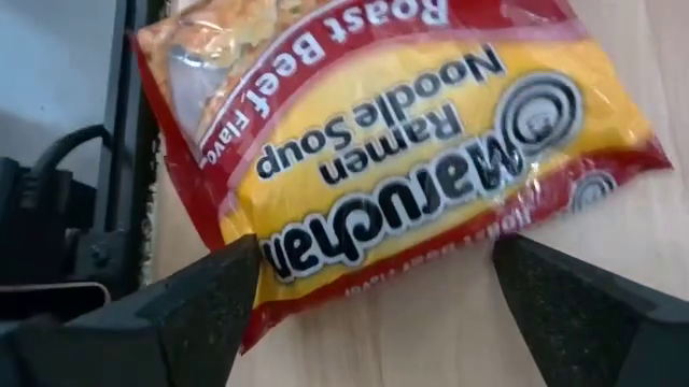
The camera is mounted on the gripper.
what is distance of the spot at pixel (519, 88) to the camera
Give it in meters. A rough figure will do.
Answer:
0.09
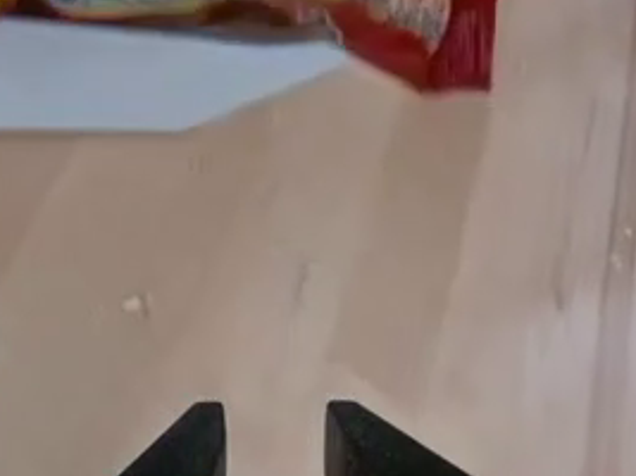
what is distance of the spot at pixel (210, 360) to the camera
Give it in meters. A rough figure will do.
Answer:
0.20
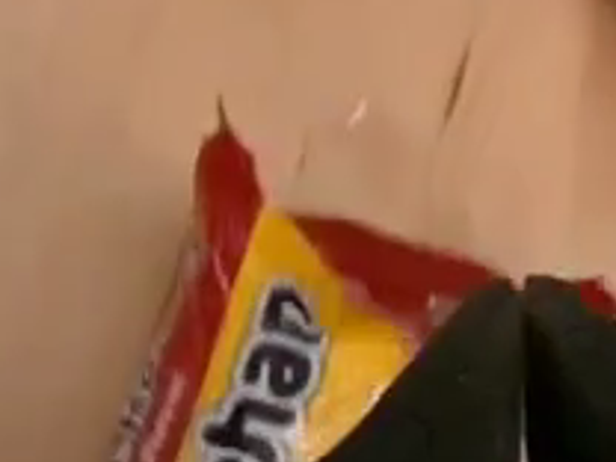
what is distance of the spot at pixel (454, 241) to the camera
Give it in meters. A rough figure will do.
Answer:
0.24
